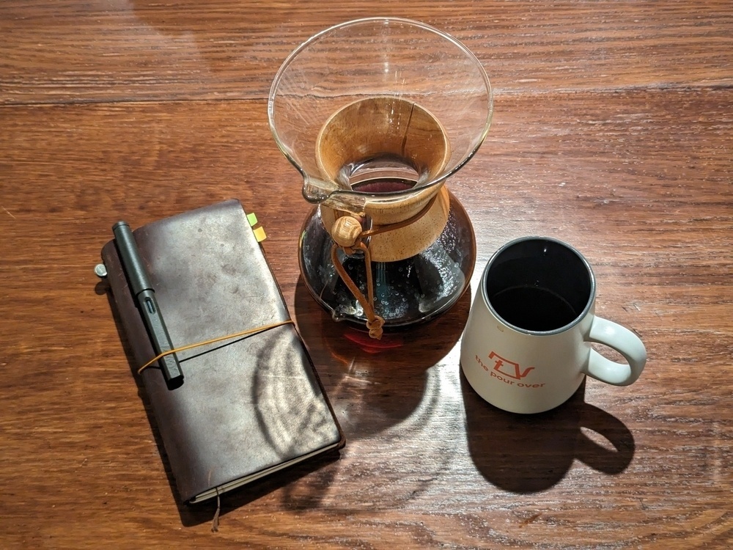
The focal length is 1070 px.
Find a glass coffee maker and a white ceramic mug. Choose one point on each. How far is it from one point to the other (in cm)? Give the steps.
Glass coffee maker: pixel (382, 165), depth ≈ 76.4 cm
White ceramic mug: pixel (541, 329), depth ≈ 74.3 cm
Difference across the image ≈ 15.9 cm
Depth difference = 76.4 − 74.3 = 2.1 cm
Straight-line distance = √(difference across the image² + depth difference²) = √(15.9² + 2.1²) = 16.0 cm
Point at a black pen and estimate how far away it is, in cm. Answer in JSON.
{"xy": [146, 301], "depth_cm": 77.3}
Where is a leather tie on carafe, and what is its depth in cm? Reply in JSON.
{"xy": [355, 243], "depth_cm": 69.2}
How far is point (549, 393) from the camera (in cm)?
72.4
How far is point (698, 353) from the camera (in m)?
0.775
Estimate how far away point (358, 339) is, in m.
0.792
